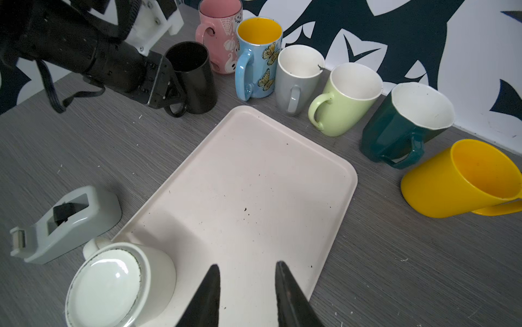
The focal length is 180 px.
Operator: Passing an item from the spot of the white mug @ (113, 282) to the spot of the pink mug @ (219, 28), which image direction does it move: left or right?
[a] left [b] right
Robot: [b]
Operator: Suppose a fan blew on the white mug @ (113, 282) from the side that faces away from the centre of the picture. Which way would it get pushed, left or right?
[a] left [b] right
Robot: [b]
